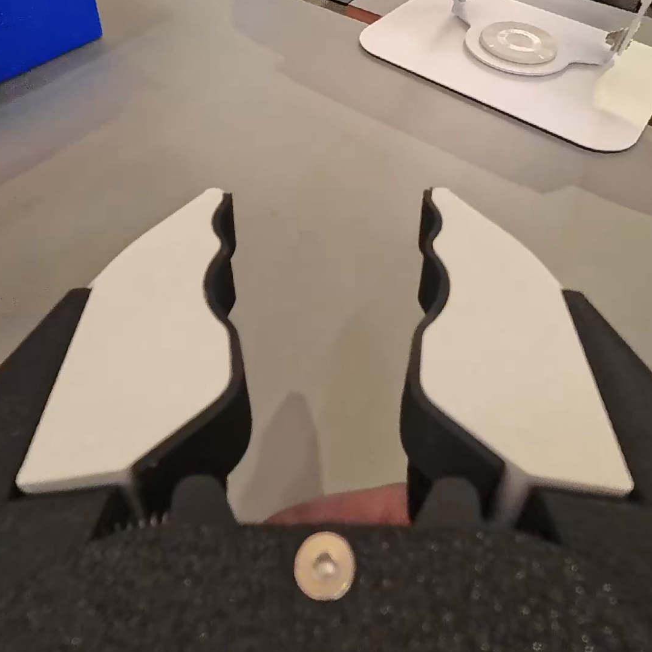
Query: Looking at this photo, what's the depth of pixel 406,269 in cm?
Result: 25.9
Query: distance from camera to pixel 412,271 in cm?
Result: 25.8
Query: Which of these is closer to the viewer: pixel 511,482 or pixel 343,215?
Result: pixel 511,482
Query: how far away is pixel 406,269 from pixel 141,320
In cm, please.
Result: 19.2
Query: From where the camera sits, does pixel 141,320 lie nearer than pixel 14,291? Return a boolean.
Result: true
Query: Give the depth of pixel 37,75 relative to the camera. In cm, please.
Result: 33.0
